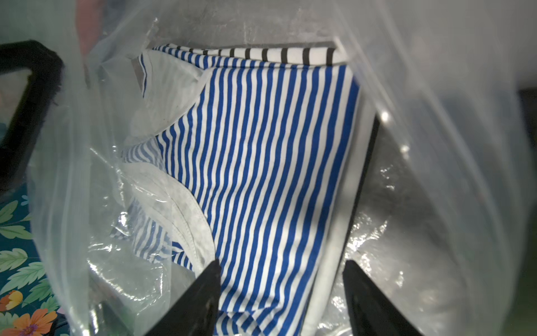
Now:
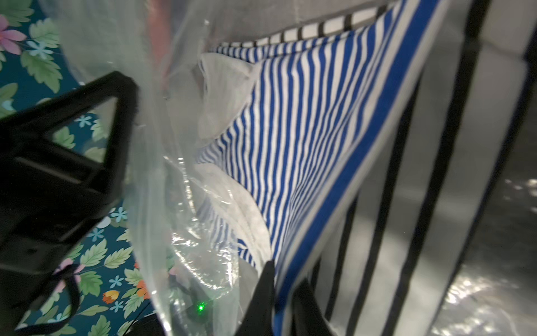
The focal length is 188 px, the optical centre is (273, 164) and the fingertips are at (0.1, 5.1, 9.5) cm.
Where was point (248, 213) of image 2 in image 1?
[187, 212]
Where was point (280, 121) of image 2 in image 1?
[228, 123]
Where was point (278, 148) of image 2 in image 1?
[224, 146]
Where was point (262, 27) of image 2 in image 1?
[213, 40]
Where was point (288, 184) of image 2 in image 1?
[232, 179]
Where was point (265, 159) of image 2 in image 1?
[209, 156]
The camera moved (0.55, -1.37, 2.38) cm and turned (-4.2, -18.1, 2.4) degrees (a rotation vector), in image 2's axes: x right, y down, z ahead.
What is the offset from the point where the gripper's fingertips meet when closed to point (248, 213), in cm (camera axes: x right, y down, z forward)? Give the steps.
Match in image 1: (187, 212)
Lens distortion: small
Corrected for the turn = (187, 212) rotated by (4.2, 18.1, -2.4) degrees = (254, 196)
Shift in y = 196 - 213 = -17 px
Pixels from centre = 196 - 164 = 32 px
Depth = (focal length · move down - pixels from centre · move ahead) / shift = (188 · (-1.37) - 32 · 2.38) / (-17) = (-257.56 - 76.16) / (-17) = -333.72 / (-17) = 19.6 cm
Right of the camera ≈ -2.6 cm
Down from the camera ≈ 4.7 cm
From the fingertips = (right, down, depth) - fingertips = (-2.6, 4.7, 19.6) - (0.1, 5.1, 9.5) = (-2.7, -0.4, 10.1) cm
Would the fingertips close on that exact spot? no
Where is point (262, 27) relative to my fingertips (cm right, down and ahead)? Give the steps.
Match in image 1: (213, 40)
Lens distortion: small
Corrected for the turn = (213, 40) rotated by (4.2, 18.1, -2.4) degrees = (268, 28)
Shift in x = 268 - 262 = 6 px, too small to triangulate
Estimated depth ≈ 15.8 cm
Right of the camera ≈ -0.9 cm
Down from the camera ≈ -10.7 cm
From the fingertips = (right, down, depth) - fingertips = (-0.9, -10.7, 15.8) - (0.1, 5.1, 9.5) = (-1.0, -15.8, 6.3) cm
Would the fingertips close on that exact spot? no
